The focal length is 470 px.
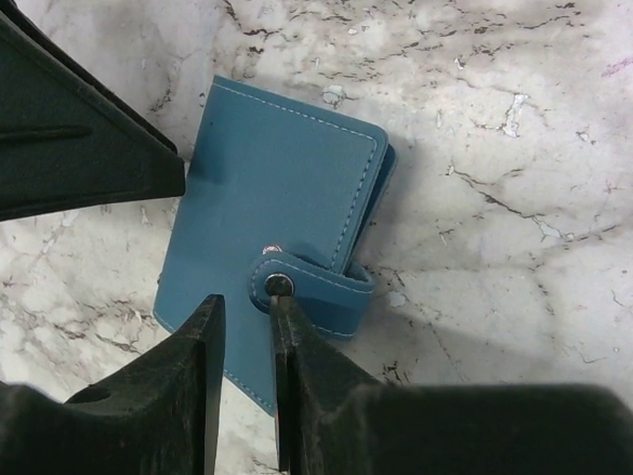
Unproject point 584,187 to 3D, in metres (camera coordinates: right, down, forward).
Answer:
(0.072, -0.013, 0.134)

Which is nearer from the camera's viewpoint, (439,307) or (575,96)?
(575,96)

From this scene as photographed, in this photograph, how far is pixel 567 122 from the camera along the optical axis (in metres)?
0.135

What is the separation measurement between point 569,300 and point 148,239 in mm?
172

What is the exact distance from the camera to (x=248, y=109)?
0.535ft

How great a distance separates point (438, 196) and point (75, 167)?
0.382ft

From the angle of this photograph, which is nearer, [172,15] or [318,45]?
[318,45]

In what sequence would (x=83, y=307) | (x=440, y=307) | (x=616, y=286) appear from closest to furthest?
(x=616, y=286), (x=440, y=307), (x=83, y=307)

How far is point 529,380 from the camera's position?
0.477 feet

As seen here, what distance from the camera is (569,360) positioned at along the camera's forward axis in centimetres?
14.0

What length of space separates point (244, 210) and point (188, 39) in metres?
0.084

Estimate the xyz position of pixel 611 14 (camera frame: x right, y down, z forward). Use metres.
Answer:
(0.075, -0.057, 0.128)

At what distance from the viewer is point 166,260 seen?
19.0 centimetres

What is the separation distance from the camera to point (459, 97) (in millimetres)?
147

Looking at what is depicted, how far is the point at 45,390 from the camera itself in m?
0.277

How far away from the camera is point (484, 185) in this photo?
146 millimetres

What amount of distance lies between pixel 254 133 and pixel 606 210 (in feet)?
0.351

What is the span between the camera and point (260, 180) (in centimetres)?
16.3

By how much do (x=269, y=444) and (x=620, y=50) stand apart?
18.0cm

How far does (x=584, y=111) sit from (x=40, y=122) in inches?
6.12

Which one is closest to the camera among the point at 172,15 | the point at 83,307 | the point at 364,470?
the point at 364,470

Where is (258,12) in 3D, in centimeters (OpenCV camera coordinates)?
(-2.2, -8.5, 17.8)

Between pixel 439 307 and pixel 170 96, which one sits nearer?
pixel 439 307
